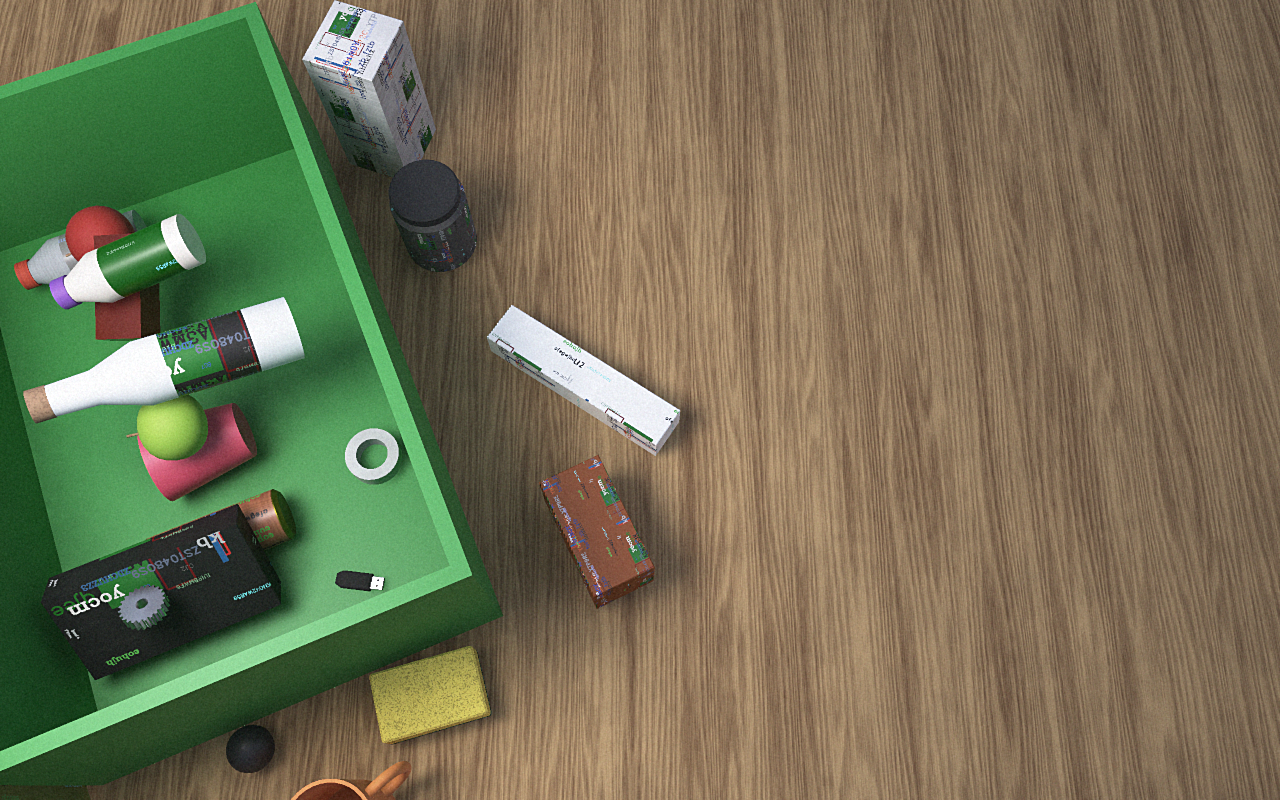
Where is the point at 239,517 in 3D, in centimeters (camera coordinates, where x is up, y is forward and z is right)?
(-10.9, 102.0, -37.2)

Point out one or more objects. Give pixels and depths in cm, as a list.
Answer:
- ball (250, 749): 99.6 cm
- cup (210, 459): 106.3 cm

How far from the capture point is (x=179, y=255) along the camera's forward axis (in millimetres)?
1016

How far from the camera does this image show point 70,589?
98.1 cm

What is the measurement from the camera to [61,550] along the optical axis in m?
1.095

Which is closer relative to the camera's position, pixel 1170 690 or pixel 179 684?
pixel 179 684

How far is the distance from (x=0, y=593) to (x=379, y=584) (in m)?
0.324

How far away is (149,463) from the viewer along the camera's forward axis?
1.044 meters

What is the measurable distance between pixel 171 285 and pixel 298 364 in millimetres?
173

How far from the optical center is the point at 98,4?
4.325 ft

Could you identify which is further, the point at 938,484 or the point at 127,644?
the point at 938,484

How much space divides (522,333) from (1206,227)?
0.768 m

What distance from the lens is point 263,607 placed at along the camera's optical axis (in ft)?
3.419

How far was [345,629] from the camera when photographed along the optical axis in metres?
0.862

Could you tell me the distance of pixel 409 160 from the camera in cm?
121.5

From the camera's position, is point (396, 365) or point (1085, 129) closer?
point (396, 365)

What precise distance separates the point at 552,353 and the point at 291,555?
12.96 inches

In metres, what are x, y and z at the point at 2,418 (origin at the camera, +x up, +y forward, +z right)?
(-0.018, 1.092, -0.633)
